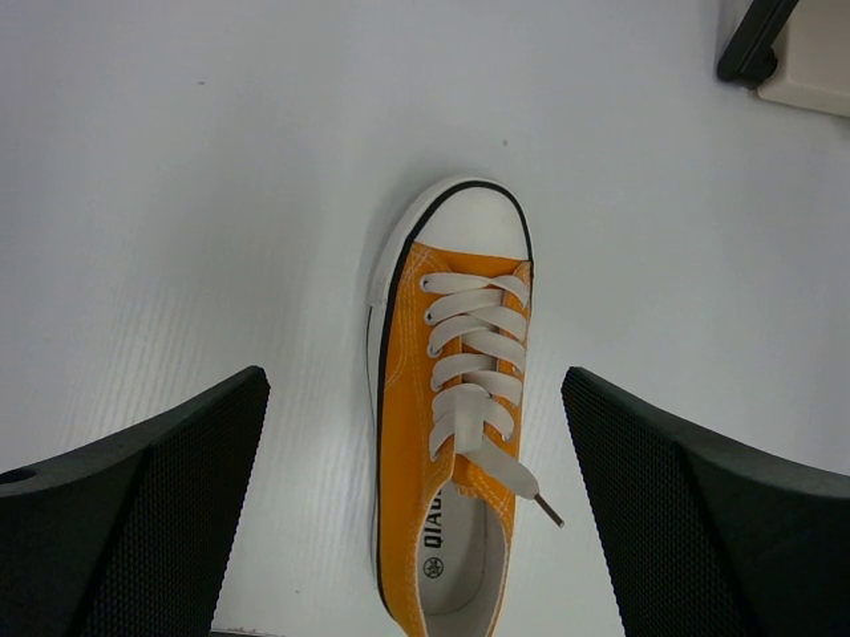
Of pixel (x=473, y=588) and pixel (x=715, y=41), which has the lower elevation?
Pixel (x=715, y=41) is lower.
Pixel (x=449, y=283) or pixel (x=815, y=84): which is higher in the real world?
Pixel (x=449, y=283) is higher.
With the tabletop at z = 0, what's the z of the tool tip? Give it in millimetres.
I'd estimate 152 mm.
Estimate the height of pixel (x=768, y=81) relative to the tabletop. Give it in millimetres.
Its height is 18 mm.
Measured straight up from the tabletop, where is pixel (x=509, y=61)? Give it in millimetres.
It's 0 mm up.
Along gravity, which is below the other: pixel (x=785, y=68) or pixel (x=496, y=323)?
Pixel (x=785, y=68) is lower.
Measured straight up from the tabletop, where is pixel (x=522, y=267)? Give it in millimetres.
It's 42 mm up.
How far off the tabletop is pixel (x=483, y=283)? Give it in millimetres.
It's 50 mm up.
